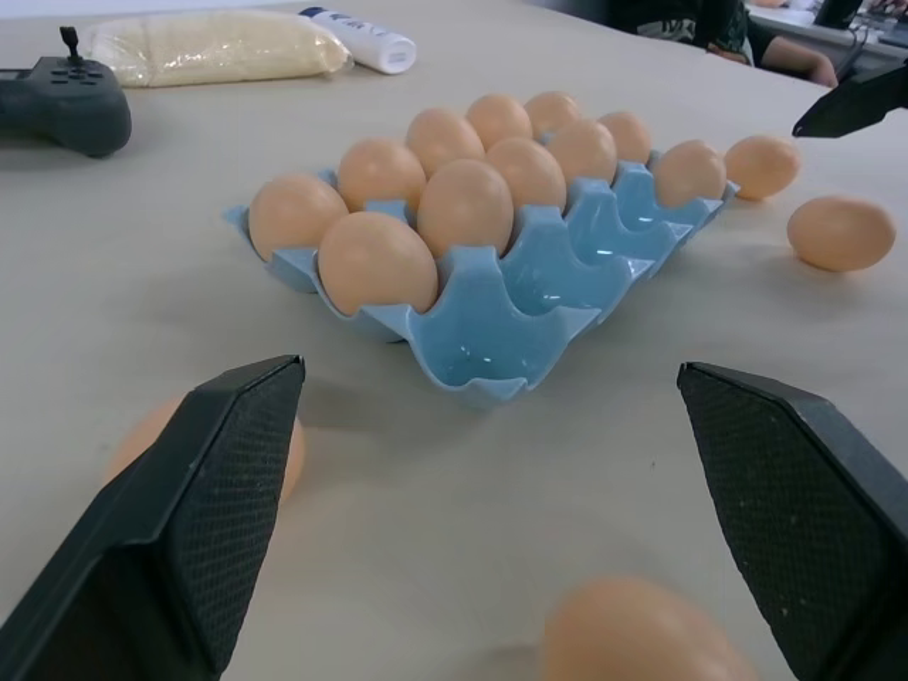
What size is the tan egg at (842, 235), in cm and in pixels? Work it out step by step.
Physical size ≈ 3.8 cm
Edge pixels: (842, 196), (842, 271)
Size in pixels = 271 − 196 = 75 px
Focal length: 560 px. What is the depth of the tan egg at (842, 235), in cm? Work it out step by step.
Depth = focal length × physical size ÷ size in pixels = 560 × 3.8 ÷ 75 = 28.4 cm
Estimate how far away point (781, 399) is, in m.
0.07
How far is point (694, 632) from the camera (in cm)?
10.8
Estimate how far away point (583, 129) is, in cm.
27.7
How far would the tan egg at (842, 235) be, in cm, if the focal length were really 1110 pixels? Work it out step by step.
Depth = focal length × physical size ÷ size in pixels = 1110 × 3.8 ÷ 75 = 56.2 cm
